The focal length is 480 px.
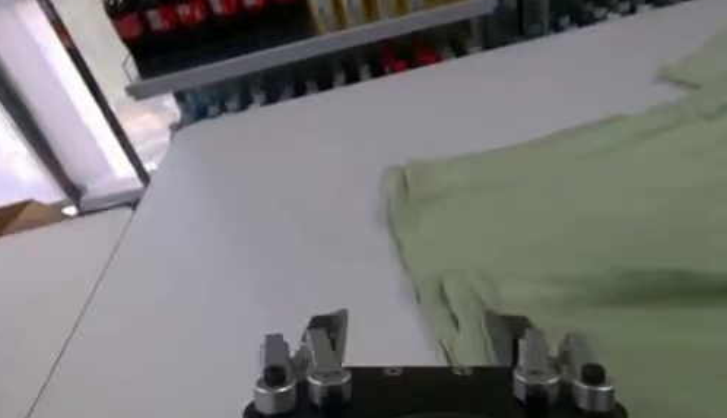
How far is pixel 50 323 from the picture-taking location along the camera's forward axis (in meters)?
0.41

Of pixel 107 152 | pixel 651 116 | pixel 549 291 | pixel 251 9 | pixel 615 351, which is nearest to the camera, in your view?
pixel 615 351

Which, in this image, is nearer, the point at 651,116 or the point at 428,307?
the point at 428,307

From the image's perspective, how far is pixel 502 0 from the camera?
3.591ft

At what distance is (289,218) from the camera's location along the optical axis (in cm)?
45.1

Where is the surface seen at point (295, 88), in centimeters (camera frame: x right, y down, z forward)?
(-18.4, -32.9, 132.8)

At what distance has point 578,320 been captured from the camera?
0.965 feet

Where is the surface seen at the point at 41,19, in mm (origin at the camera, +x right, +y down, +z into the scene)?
(-1072, -631, 1649)

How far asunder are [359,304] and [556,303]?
5.32 inches

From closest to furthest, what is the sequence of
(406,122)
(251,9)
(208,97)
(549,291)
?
(549,291) < (406,122) < (251,9) < (208,97)

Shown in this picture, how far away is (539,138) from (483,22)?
94.9 cm

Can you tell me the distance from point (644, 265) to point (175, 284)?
361mm

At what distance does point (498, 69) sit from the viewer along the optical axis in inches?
23.67

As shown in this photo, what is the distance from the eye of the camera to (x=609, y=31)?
62.0 centimetres

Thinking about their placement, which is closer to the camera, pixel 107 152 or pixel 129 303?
pixel 129 303

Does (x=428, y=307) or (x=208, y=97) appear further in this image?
(x=208, y=97)

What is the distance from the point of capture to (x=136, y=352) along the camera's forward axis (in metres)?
0.36

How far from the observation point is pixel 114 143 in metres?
1.94

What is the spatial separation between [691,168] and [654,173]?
0.03 meters

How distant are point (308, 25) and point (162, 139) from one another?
3.031 ft

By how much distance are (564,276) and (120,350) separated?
12.89 inches

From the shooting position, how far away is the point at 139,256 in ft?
1.50

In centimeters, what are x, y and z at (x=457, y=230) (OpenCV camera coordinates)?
(7.7, 1.7, 38.6)
